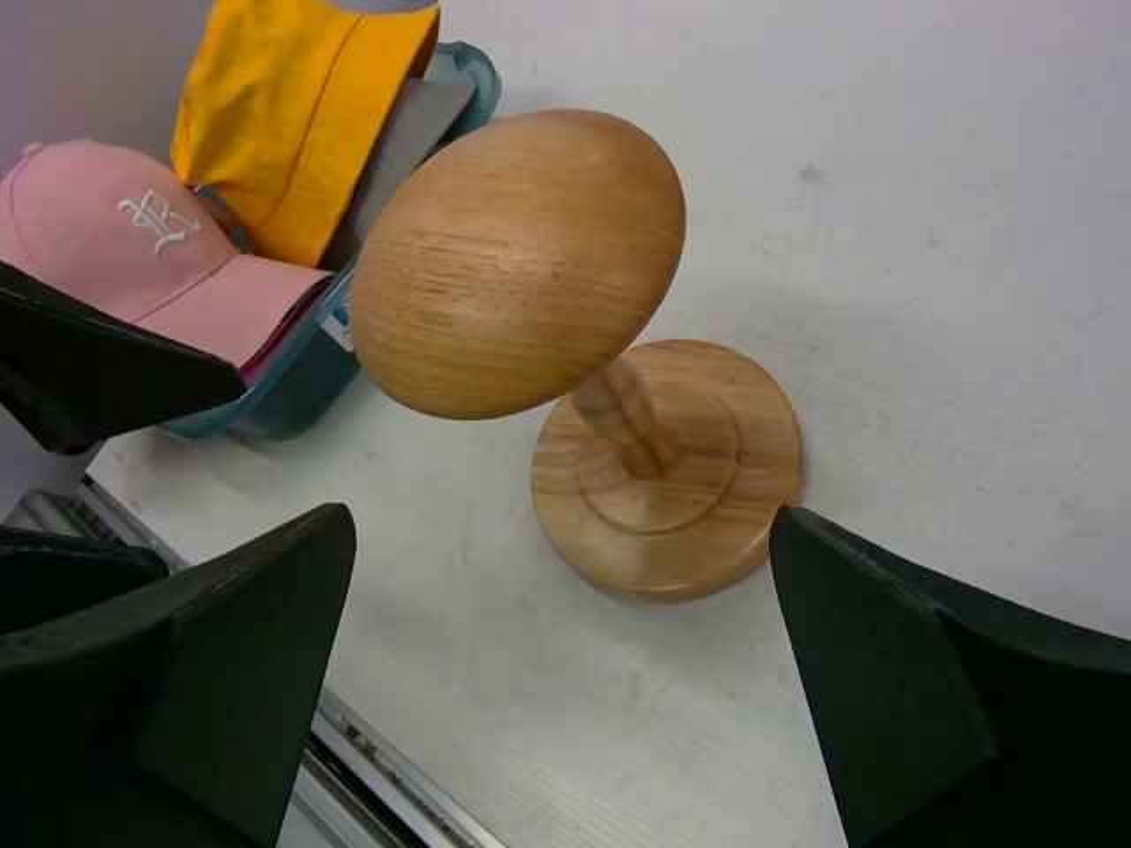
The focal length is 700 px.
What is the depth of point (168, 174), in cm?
51.2
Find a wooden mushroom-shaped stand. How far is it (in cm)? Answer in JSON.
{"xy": [520, 260], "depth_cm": 19.9}
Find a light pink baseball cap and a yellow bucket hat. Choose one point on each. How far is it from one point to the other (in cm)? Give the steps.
Light pink baseball cap: pixel (99, 221), depth ≈ 46.1 cm
Yellow bucket hat: pixel (292, 83), depth ≈ 45.2 cm
Gap in the image plane ≈ 15.9 cm
Depth gap = 46.1 - 45.2 = 0.9 cm
Straight-line distance = √(gap in the image plane² + depth gap²) = √(15.9² + 0.9²) = 15.9 cm
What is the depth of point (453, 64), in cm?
53.8
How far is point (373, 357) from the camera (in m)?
0.222
